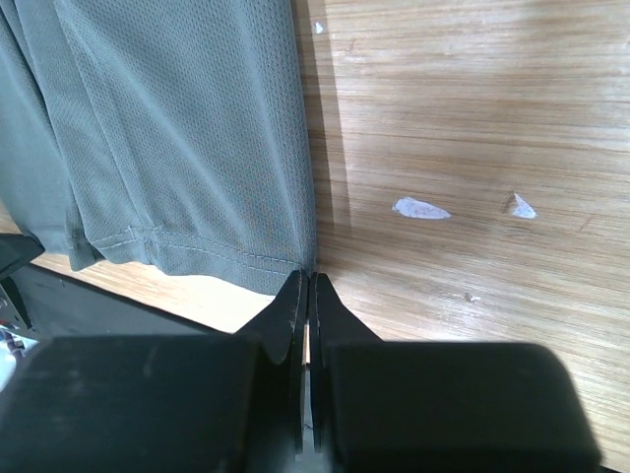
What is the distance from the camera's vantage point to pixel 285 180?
130 millimetres

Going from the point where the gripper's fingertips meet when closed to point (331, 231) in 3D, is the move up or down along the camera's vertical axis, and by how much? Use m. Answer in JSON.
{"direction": "up", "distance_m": 0.020}

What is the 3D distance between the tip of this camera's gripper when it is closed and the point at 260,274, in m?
0.025

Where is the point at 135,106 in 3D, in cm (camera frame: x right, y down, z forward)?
(-7.1, -5.0, 14.9)

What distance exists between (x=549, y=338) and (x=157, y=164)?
15.9 cm

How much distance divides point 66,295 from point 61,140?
0.558 feet

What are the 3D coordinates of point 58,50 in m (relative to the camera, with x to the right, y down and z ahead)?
(-0.101, -0.073, 0.150)

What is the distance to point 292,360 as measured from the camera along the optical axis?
2.72 inches

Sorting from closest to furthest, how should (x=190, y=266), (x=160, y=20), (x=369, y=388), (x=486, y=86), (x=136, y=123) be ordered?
(x=369, y=388) → (x=486, y=86) → (x=160, y=20) → (x=136, y=123) → (x=190, y=266)

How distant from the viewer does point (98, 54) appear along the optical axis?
0.142m

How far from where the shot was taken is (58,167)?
0.647 feet

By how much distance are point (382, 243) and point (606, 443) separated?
105 millimetres

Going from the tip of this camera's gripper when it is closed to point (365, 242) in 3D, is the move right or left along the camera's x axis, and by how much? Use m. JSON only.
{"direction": "right", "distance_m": 0.020}

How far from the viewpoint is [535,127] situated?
97 mm

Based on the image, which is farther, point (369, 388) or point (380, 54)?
point (380, 54)

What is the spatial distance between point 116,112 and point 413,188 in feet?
0.395

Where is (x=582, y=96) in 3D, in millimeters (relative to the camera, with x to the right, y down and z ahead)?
(62, -33, 89)

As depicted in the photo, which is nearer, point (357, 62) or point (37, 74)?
point (357, 62)

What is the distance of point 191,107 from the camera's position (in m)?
0.137

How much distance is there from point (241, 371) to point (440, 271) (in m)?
0.107

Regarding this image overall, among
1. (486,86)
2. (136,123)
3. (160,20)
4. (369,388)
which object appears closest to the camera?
(369,388)

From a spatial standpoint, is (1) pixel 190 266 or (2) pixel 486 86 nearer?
(2) pixel 486 86

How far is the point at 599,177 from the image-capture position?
0.313ft

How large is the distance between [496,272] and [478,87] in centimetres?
5.7

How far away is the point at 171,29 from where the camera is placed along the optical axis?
12.5 centimetres

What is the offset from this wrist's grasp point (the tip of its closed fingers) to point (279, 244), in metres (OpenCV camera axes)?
(-0.012, -0.015, 0.002)

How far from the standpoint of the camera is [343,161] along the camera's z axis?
0.127 m
